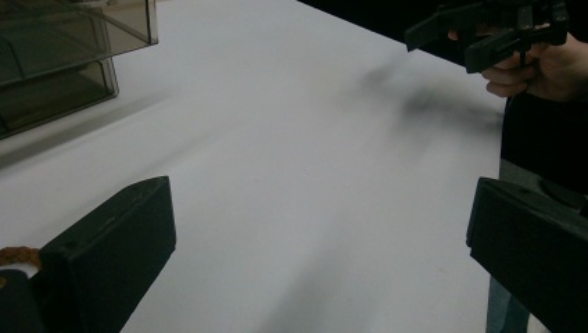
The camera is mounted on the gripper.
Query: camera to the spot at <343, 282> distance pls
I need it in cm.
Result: Somewhere near 18.4 cm.
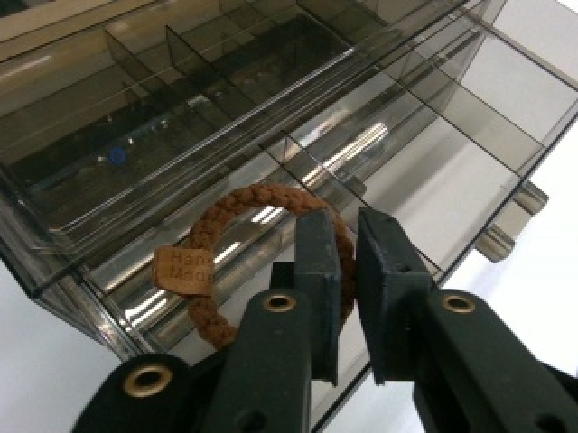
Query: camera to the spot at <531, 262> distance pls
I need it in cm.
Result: Somewhere near 22.1 cm.
